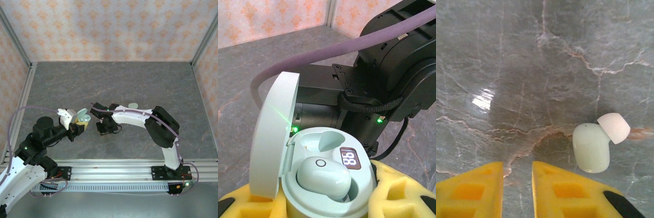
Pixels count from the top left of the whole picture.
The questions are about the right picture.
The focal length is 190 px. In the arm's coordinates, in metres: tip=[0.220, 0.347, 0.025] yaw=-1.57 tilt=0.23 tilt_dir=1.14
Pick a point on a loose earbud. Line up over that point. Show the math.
Loose earbud: at (590, 147)
Where the gripper would land: (521, 161)
Error right in the image ≈ 0.031 m
Error up in the image ≈ 0.018 m
Image right, in the arm's axes = (cos(yaw), sin(yaw)) = (cos(-1.57), sin(-1.57)) = (0.001, -1.000)
Image up, in the arm's axes = (-sin(yaw), cos(yaw)) = (1.000, 0.001)
Move = error right * image right + error up * image up = 0.031 * (0.001, -1.000) + 0.018 * (1.000, 0.001) = (0.018, -0.031) m
Goal = tip + move = (0.220, 0.347) + (0.018, -0.031) = (0.238, 0.316) m
Length of the move = sqrt(0.018^2 + (-0.031)^2) = 0.036 m
Lined up before moving (within 0.02 m)? 0.036 >= 0.02, so no
